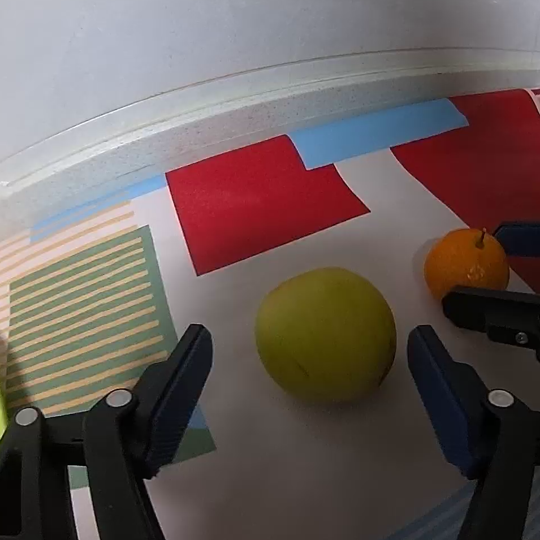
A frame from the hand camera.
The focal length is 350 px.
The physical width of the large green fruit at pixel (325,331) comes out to 0.05 metres.
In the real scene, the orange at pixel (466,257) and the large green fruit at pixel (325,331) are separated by 0.07 metres, point to point.
